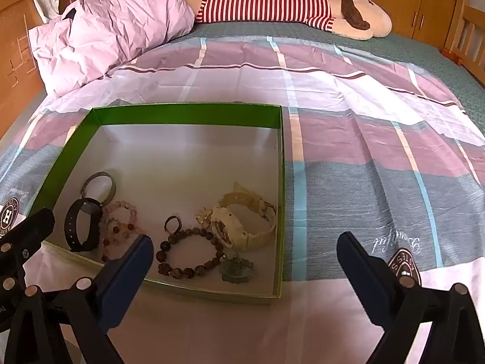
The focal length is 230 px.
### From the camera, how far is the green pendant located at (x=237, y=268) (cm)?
Around 20.2 centimeters.

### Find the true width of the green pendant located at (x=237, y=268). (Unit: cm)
Around 3.1 centimeters.

